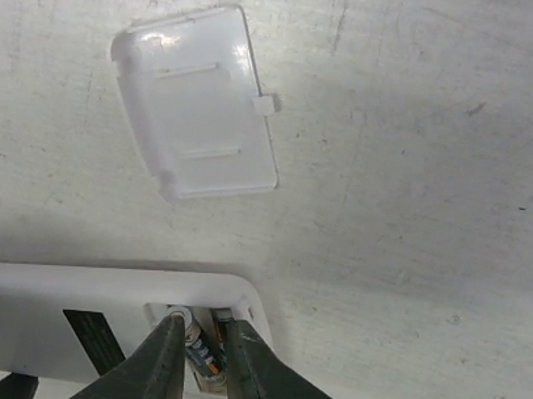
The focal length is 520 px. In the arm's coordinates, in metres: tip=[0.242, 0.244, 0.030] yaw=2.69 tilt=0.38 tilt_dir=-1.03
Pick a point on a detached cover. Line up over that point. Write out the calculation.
Detached cover: at (197, 110)
Spot straight below the gripper: (216, 301)
Offset right in the image ~ -0.010 m
Offset up in the image ~ 0.053 m
Image right, in the arm's axes = (cos(yaw), sin(yaw)) = (cos(2.69), sin(2.69)) = (-0.900, 0.436)
Image up, in the arm's axes = (-sin(yaw), cos(yaw)) = (-0.436, -0.900)
Move = offset right * image right + offset up * image up = -0.010 * (-0.900, 0.436) + 0.053 * (-0.436, -0.900) = (-0.014, -0.052) m
New position = tip + move = (0.242, 0.244) + (-0.014, -0.052) = (0.228, 0.192) m
Distance to move = sqrt((-0.014)**2 + (-0.052)**2) = 0.054 m
Lined up to begin with (within 0.02 m)? 0.054 >= 0.02, so no
